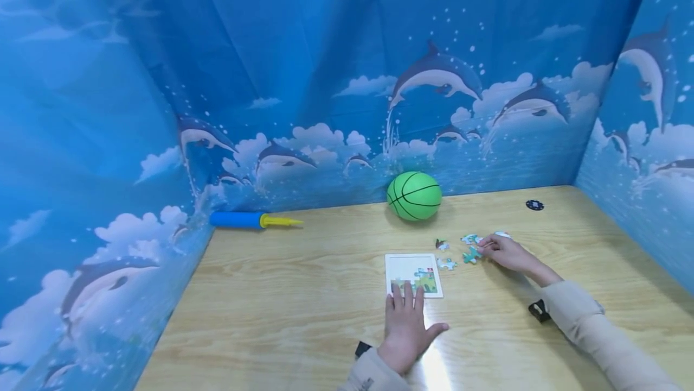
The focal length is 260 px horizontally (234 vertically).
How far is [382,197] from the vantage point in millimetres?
735

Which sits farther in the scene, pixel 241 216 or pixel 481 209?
pixel 241 216

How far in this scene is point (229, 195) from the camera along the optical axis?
2.411 feet

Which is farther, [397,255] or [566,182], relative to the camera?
[566,182]

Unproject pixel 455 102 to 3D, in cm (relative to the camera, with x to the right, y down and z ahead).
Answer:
(23.7, -22.7, 56.7)

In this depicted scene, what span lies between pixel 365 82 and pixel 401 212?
326 mm

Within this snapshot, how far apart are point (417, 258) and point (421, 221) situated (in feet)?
0.390

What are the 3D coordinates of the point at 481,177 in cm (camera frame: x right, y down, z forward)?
(35.5, -5.3, 68.0)

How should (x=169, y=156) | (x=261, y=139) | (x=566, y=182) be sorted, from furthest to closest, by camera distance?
(x=566, y=182) → (x=261, y=139) → (x=169, y=156)

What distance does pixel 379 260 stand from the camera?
589 millimetres

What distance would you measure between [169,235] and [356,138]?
486 mm

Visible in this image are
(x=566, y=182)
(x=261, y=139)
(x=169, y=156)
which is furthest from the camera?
(x=566, y=182)

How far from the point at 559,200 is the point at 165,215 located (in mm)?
942

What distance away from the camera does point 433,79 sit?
1.754 ft

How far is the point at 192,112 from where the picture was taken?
0.594 metres

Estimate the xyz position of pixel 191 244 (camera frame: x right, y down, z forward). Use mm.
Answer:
(-382, 130, 627)

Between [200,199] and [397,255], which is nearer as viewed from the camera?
[397,255]

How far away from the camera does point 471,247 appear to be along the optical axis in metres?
0.554

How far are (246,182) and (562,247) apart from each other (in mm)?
771

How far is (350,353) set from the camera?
1.513 feet

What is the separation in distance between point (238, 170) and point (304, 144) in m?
0.208

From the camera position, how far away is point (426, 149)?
63.4cm

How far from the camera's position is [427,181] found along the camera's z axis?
60.5cm
